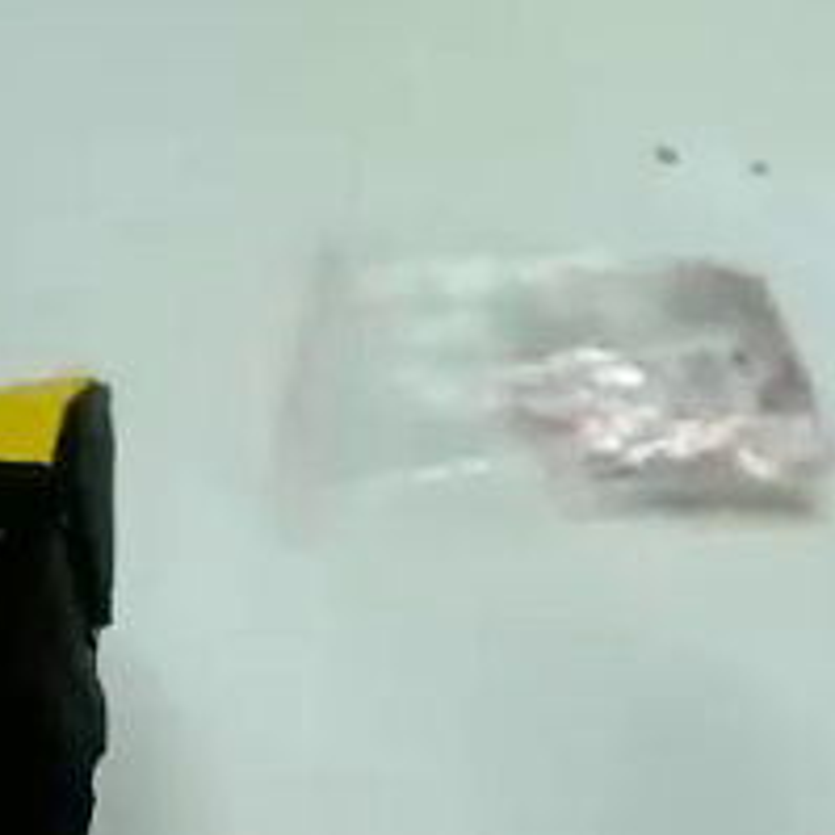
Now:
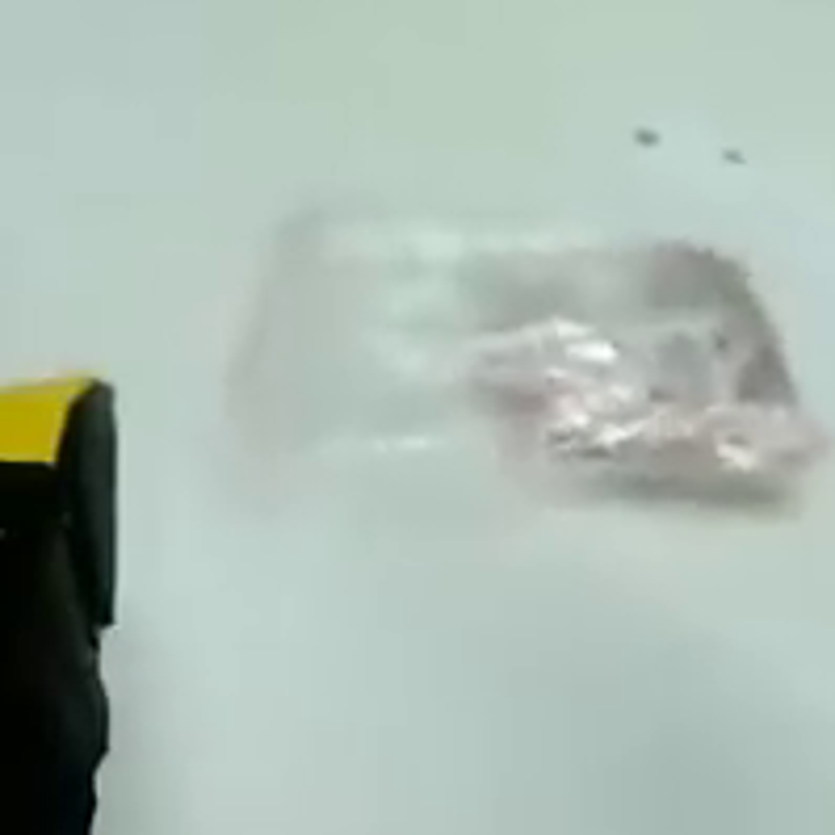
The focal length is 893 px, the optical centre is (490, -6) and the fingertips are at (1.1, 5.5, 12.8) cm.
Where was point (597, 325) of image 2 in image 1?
[623, 349]
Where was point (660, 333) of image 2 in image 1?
[684, 351]
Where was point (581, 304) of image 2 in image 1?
[606, 329]
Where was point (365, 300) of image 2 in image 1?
[391, 334]
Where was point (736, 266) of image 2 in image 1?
[757, 281]
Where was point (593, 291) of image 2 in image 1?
[617, 315]
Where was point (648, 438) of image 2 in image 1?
[673, 454]
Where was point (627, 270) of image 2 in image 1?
[649, 291]
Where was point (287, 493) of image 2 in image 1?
[319, 524]
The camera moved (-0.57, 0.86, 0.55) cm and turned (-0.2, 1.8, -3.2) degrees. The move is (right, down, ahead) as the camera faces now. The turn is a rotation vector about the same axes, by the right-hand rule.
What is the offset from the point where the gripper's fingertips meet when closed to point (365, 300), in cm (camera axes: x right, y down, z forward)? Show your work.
Match in image 1: (391, 334)
Lens distortion: too large to triangulate
Estimated depth ≈ 20.8 cm
Right of the camera ≈ -3.1 cm
Down from the camera ≈ 7.5 cm
From the fingertips = (right, down, depth) − fingertips = (-3.1, 7.5, 20.8) − (1.1, 5.5, 12.8) = (-4.2, 2.0, 8.0) cm
Between the fingers? no
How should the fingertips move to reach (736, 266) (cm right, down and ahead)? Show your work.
Match in image 1: (757, 281)
Lens distortion: too large to triangulate
Estimated depth ≈ 23.8 cm
Right of the camera ≈ 7.0 cm
Down from the camera ≈ 7.7 cm
From the fingertips = (right, down, depth) − fingertips = (7.0, 7.7, 23.8) − (1.1, 5.5, 12.8) = (5.9, 2.2, 11.0) cm
Between the fingers? no
